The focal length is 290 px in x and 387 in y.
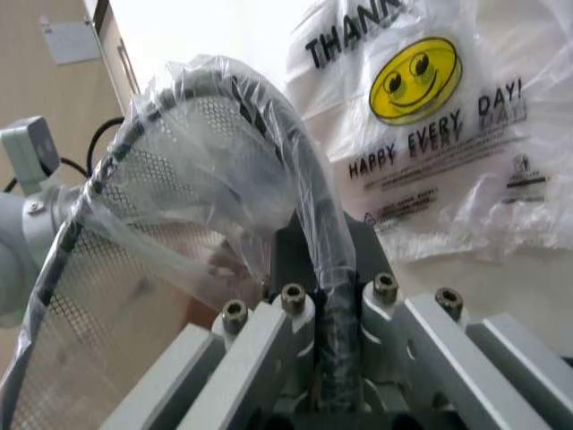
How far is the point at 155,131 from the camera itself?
6.47 inches

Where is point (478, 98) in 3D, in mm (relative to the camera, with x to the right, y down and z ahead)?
(224, -103, 331)

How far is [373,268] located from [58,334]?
203 millimetres

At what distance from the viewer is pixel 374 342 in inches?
3.69

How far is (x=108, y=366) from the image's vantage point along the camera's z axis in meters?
0.200

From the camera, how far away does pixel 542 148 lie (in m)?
0.292

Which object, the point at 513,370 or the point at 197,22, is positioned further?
the point at 197,22

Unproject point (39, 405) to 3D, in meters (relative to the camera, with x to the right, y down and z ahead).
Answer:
(-0.152, 0.088, 0.180)

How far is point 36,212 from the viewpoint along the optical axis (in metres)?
0.282

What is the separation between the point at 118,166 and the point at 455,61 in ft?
1.171

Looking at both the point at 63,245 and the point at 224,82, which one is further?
the point at 63,245

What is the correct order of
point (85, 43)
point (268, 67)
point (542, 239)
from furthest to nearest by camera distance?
point (85, 43), point (268, 67), point (542, 239)

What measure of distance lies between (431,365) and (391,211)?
36.5 cm

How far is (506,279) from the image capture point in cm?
37.5

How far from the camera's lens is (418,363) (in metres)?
0.078

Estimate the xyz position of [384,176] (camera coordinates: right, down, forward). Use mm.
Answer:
(141, -42, 408)

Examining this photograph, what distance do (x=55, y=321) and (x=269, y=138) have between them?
173 mm

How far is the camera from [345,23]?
1.308 ft

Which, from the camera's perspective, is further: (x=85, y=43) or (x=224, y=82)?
(x=85, y=43)

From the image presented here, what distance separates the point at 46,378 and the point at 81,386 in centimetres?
2.0

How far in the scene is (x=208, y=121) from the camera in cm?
15.1

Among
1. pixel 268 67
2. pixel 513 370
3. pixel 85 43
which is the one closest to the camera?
pixel 513 370

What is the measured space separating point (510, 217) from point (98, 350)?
419 mm
